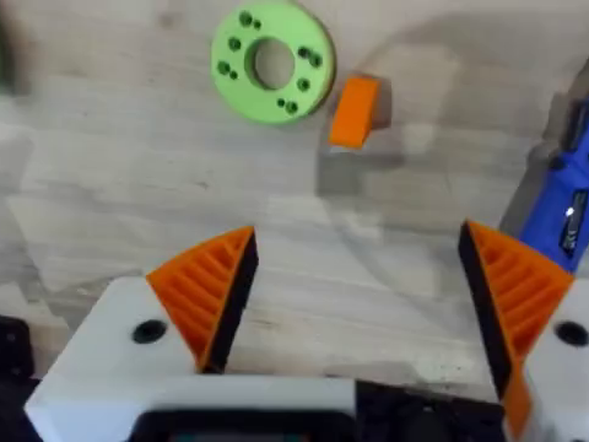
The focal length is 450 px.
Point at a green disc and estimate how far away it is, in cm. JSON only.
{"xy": [277, 20], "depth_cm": 31.4}
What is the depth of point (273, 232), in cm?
38.4
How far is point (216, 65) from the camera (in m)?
0.329
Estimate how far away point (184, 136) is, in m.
0.367
